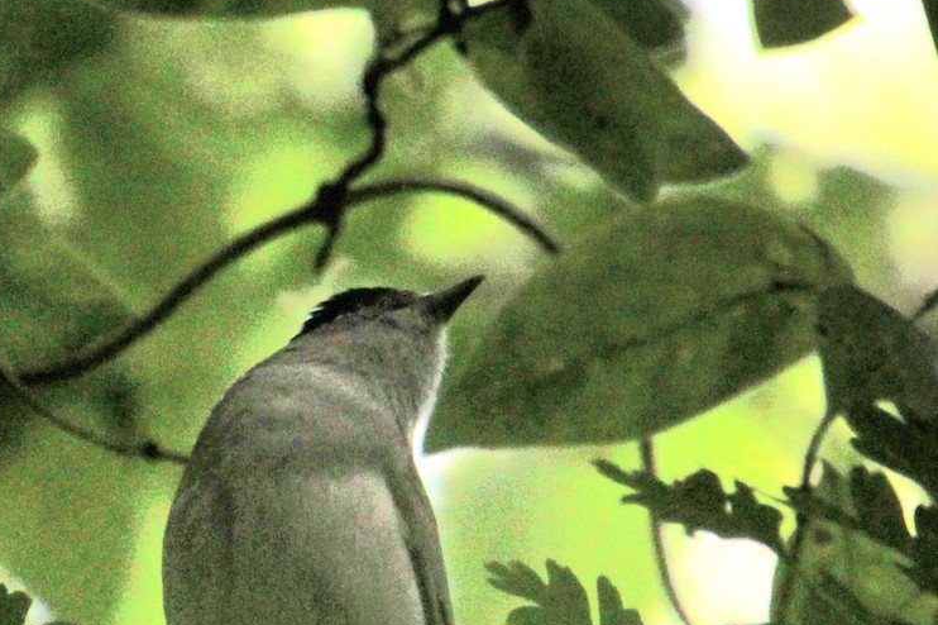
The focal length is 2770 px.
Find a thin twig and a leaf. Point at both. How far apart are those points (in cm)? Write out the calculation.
Thin twig: at (660, 547), depth ~ 48.7 cm
Leaf: at (642, 328), depth ~ 44.4 cm
Difference across the image ~ 3.4 cm
Depth difference = 48.7 - 44.4 = 4.3 cm
Total distance = sqrt(difference across the image**2 + depth difference**2) = sqrt(3.4**2 + 4.3**2) = 5.5 cm
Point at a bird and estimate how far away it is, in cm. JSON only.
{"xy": [325, 558], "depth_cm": 57.1}
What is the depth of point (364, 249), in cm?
61.7
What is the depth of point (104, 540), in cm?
52.6
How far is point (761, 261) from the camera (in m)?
0.444
